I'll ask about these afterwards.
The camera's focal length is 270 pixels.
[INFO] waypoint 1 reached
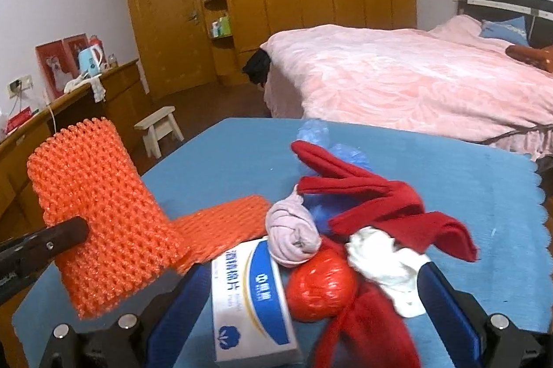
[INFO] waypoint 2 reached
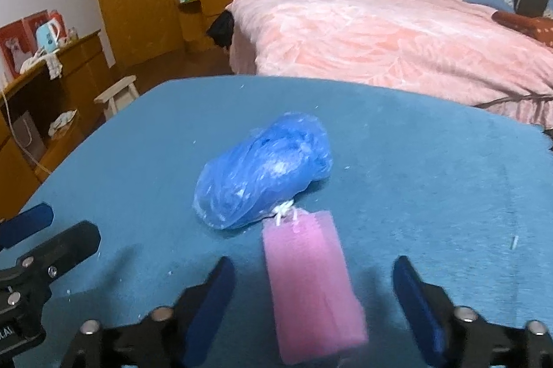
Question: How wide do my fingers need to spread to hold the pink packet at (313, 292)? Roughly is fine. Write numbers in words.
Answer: Four centimetres.

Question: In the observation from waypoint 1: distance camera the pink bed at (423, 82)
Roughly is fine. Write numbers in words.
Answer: Fifty-eight centimetres.

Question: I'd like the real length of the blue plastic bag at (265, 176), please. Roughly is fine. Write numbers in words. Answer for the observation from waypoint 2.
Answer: Ten centimetres.

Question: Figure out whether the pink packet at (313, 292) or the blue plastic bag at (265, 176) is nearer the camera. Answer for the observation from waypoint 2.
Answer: The pink packet.

